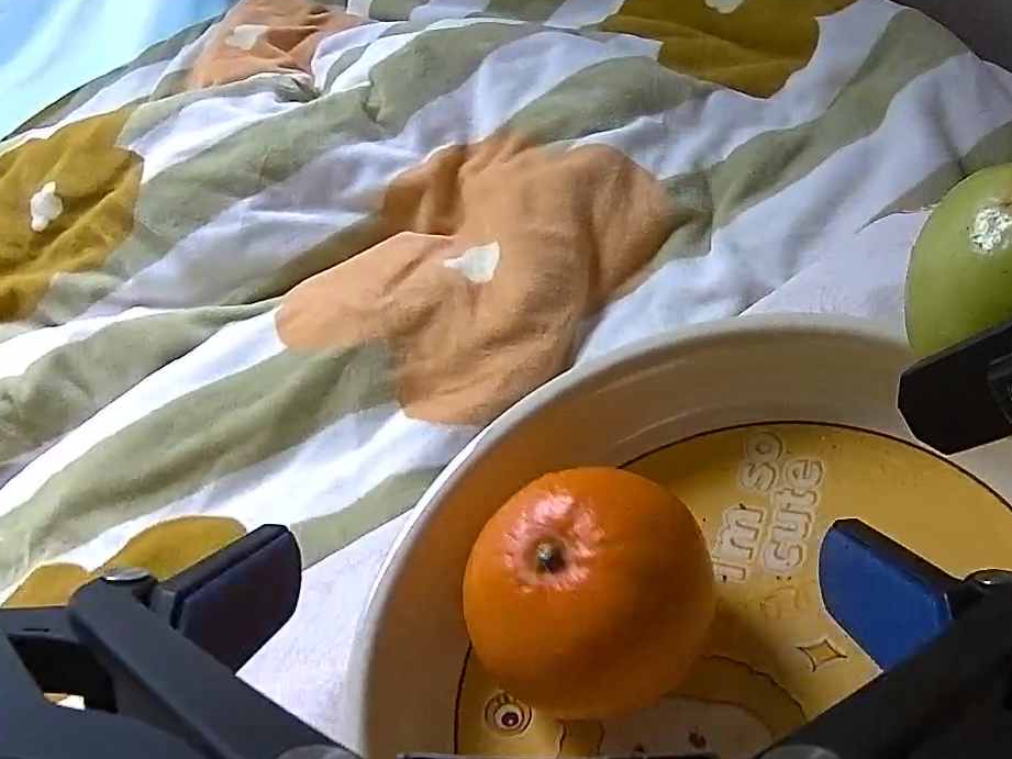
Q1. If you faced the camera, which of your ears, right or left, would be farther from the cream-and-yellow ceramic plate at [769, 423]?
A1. right

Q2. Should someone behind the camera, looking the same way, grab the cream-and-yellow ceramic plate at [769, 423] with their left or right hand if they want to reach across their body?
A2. left

